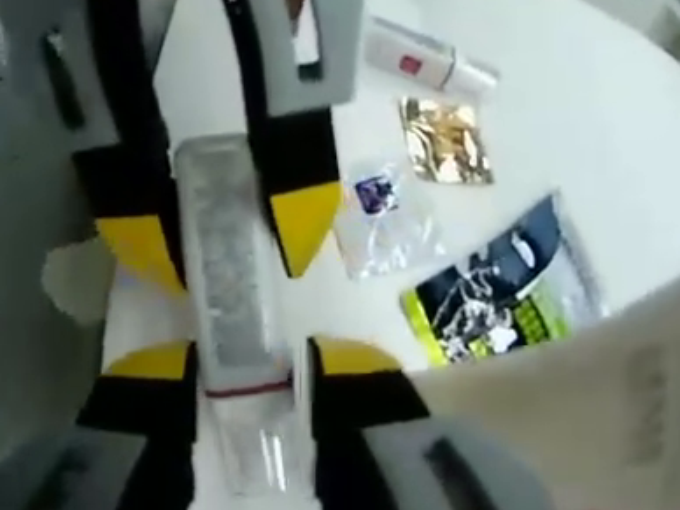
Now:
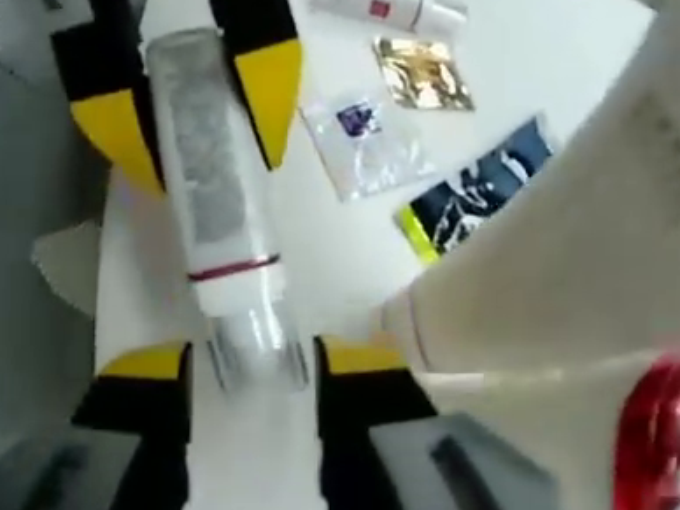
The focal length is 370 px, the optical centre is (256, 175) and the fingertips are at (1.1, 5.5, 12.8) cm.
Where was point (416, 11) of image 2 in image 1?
[447, 71]
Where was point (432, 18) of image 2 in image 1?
[462, 79]
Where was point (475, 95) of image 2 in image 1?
[495, 168]
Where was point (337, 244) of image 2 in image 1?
[341, 323]
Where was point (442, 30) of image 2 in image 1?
[471, 92]
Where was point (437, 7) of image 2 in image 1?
[468, 69]
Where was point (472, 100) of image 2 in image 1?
[492, 174]
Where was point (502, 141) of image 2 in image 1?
[515, 220]
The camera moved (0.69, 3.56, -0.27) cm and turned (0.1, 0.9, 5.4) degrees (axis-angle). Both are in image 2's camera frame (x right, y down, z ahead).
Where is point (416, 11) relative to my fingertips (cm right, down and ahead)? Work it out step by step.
In image 1: (447, 71)
Lens distortion: too large to triangulate
Depth by eye ~ 23.7 cm
Right of the camera ~ 11.9 cm
Down from the camera ~ -12.2 cm
Offset = (right, down, depth) - fingertips = (11.9, -12.2, 23.7) - (1.1, 5.5, 12.8) = (10.8, -17.7, 10.9) cm
Between the fingers? no
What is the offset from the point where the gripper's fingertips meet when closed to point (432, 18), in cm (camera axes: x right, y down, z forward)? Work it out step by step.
In image 1: (462, 79)
Lens distortion: too large to triangulate
Depth by eye ~ 23.8 cm
Right of the camera ~ 13.3 cm
Down from the camera ~ -11.8 cm
Offset = (right, down, depth) - fingertips = (13.3, -11.8, 23.8) - (1.1, 5.5, 12.8) = (12.2, -17.3, 11.0) cm
Between the fingers? no
